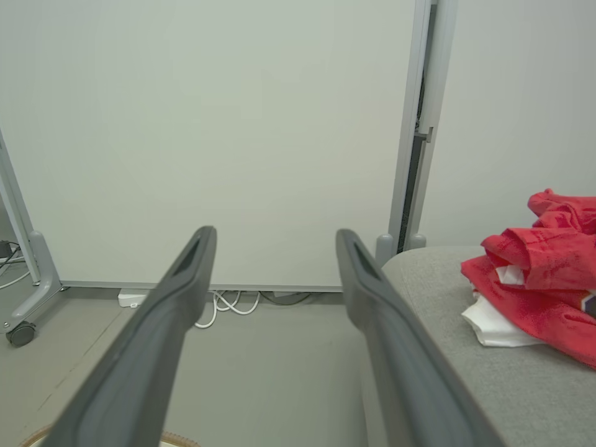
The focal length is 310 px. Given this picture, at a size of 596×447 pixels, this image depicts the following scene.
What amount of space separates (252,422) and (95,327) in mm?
525

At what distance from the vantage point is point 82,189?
740 mm

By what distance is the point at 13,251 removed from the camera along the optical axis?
1.122 metres

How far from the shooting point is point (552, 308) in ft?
0.920

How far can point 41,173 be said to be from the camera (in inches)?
28.45

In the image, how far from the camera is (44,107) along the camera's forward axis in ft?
2.151

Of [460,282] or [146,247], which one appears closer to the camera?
[460,282]

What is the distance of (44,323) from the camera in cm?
80.3

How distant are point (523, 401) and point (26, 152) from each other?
102.8 centimetres

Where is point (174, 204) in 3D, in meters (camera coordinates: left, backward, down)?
(0.318, -0.755, -0.048)

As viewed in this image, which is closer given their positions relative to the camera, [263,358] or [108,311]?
[263,358]

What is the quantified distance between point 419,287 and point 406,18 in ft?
1.694

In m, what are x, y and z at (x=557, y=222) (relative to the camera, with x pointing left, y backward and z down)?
(-0.246, -0.296, -0.001)

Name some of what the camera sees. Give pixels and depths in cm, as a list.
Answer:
- seat (504, 385): 26.5 cm
- clothing (578, 280): 26.1 cm

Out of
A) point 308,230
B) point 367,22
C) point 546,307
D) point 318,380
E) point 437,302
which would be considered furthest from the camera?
point 308,230

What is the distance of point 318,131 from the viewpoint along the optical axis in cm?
68.0

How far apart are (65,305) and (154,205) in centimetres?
46.9

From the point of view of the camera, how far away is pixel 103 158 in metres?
0.707
